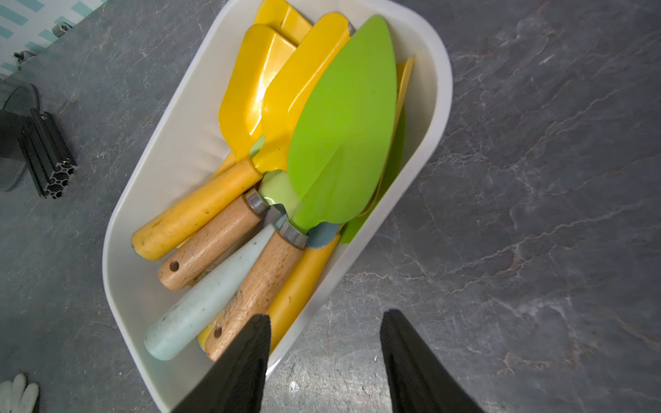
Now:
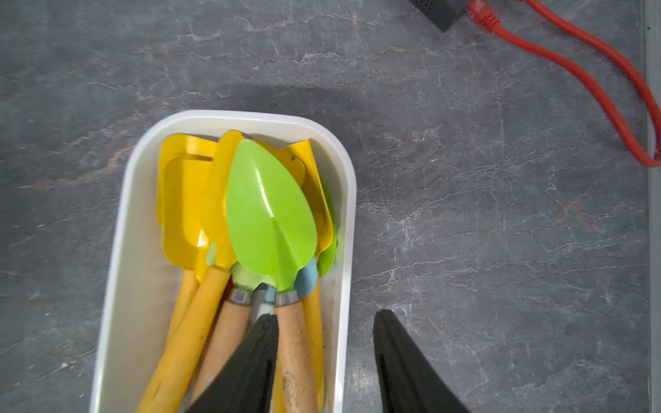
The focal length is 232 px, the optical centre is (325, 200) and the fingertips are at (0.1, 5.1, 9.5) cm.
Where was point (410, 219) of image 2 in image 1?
[527, 160]
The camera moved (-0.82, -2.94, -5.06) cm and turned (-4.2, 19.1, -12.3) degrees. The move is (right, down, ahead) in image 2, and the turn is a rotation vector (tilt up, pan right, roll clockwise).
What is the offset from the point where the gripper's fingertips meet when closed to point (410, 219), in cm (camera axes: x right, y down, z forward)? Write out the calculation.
Same point in image 1: (527, 160)
Lens distortion: small, but non-square pixels can throw off triangulation
Depth by eye: about 21.9 cm
Right of the camera = (x - centre x) * depth / focal length = (410 - 325) * 21.9 / 232 = 8.0 cm
Down from the camera = (y - centre y) * depth / focal length = (219 - 200) * 21.9 / 232 = 1.8 cm
From the fingertips = (right, down, depth) - fingertips = (8.0, 1.8, 21.9) - (0.1, 5.1, 9.5) = (7.9, -3.3, 12.4) cm
Is that point where the fingertips would close? no
